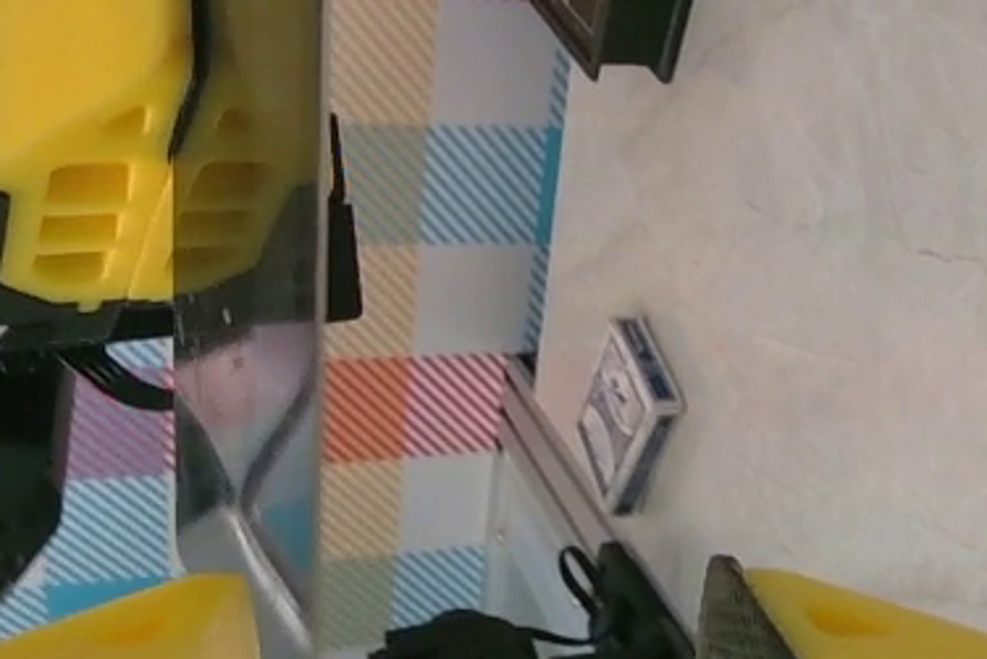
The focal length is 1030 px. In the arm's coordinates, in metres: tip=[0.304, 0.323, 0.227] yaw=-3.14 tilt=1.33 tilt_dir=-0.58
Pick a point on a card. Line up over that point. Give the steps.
Card: pixel (255, 363)
Spot straight below the gripper: right of the image
Offset right in the image ≈ -0.019 m
Offset up in the image ≈ 0.023 m
Image right, in the arm's axes = (cos(yaw), sin(yaw)) = (cos(-3.14), sin(-3.14)) = (-1.000, -0.002)
Image up, in the arm's axes = (-sin(yaw), cos(yaw)) = (0.002, -1.000)
Move = offset right · image right + offset up · image up = -0.019 · (-1.000, -0.002) + 0.023 · (0.002, -1.000) = (0.019, -0.023) m
New position = tip + move = (0.304, 0.323) + (0.019, -0.023) = (0.323, 0.300) m
Distance to move = √(0.019² + (-0.023)²) = 0.030 m
Lined up to begin with (within 0.02 m)? 0.030 ≥ 0.02, so no
